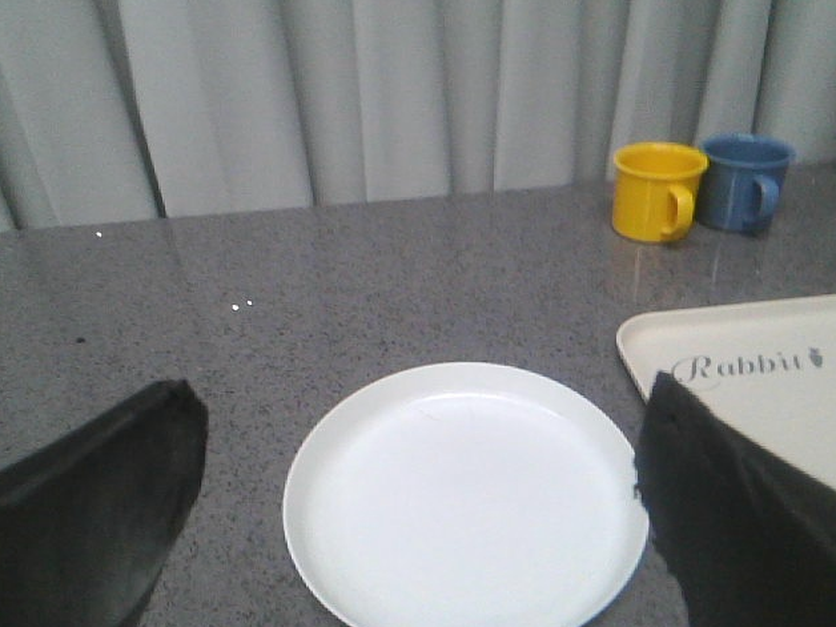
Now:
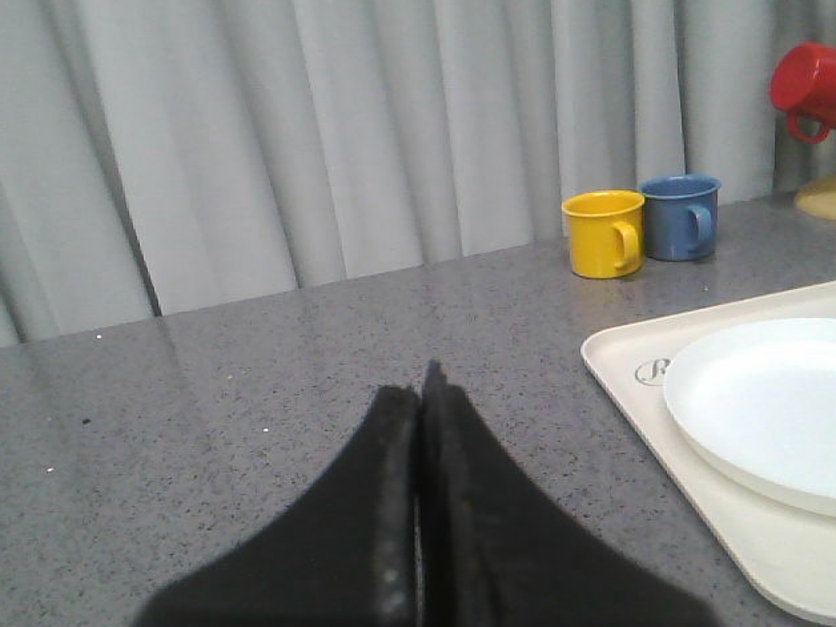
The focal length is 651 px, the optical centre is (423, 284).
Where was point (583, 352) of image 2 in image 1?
[619, 336]
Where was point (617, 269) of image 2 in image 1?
[663, 235]
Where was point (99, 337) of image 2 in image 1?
[98, 235]
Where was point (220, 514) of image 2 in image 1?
[216, 479]
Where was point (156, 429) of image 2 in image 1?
[154, 361]
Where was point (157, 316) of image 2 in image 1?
[162, 217]
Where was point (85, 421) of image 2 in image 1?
[80, 340]
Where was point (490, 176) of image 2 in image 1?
[536, 106]
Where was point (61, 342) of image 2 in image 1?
[59, 236]
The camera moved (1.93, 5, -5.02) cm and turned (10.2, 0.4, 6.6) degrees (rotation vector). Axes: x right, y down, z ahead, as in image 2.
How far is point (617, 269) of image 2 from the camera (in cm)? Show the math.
In image 1: (663, 235)
Lens distortion: small
With the camera's turn undone = (663, 235) rotated by (-10.2, -0.4, -6.6) degrees = (657, 324)
Disparity in y = 324 - 269 = 55 px
Pixels from centre = 324 - 284 = 40 px
Depth = (focal length * move down - pixels from centre * move ahead) / disparity = (651 * 5 - 40 * (-5.02)) / 55 = (3255 - (-200.8)) / 55 = 3455.8 / 55 = 62.8 cm
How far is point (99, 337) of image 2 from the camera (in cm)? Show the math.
In image 1: (98, 235)
Lens distortion: small
With the camera's turn undone = (98, 235) rotated by (-10.2, -0.4, -6.6) degrees = (93, 390)
Disparity in y = 390 - 337 = 53 px
Pixels from centre = 390 - 284 = 106 px
Depth = (focal length * move down - pixels from centre * move ahead) / disparity = (651 * 5 - 106 * (-5.02)) / 53 = (3255 - (-532.12)) / 53 = 3787.12 / 53 = 71.5 cm
